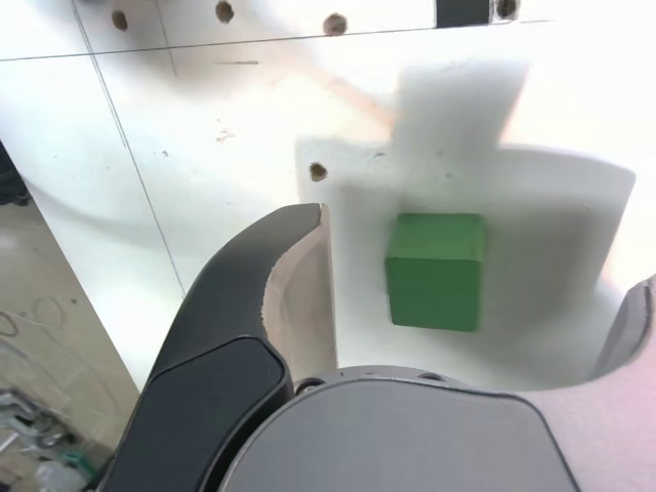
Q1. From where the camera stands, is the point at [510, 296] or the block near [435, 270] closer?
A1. That's the block near [435, 270].

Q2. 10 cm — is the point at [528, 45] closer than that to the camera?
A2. no

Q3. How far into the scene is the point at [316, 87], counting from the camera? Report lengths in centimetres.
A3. Approximately 18.2 cm.

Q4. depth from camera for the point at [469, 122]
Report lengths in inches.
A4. 6.7 in, roughly.

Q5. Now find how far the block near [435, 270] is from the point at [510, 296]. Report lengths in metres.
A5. Looks like 0.068 m.

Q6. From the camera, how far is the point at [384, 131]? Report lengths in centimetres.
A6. Around 18.3 cm.

